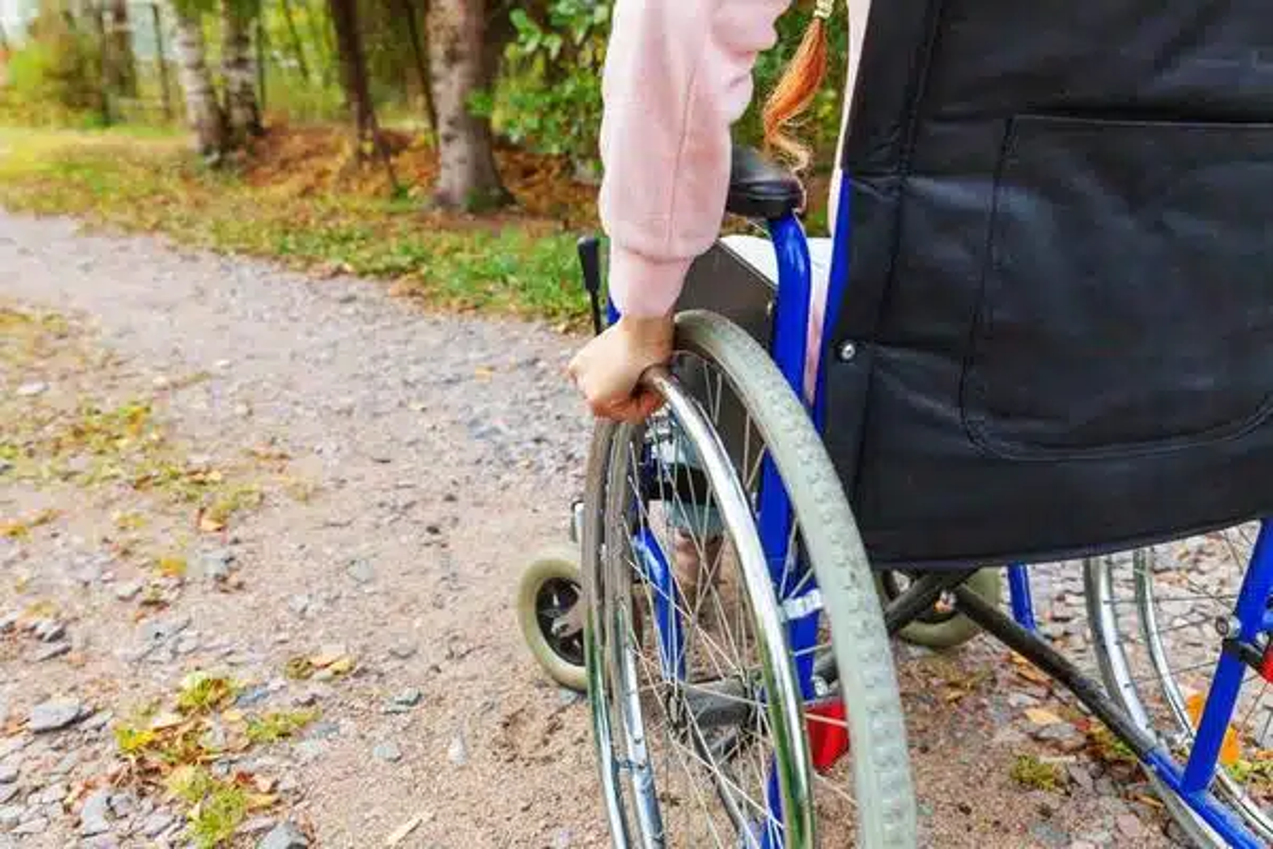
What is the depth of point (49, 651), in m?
2.262
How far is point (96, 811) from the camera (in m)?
1.807
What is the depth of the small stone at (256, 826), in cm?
177.3
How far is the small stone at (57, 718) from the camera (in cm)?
204.9
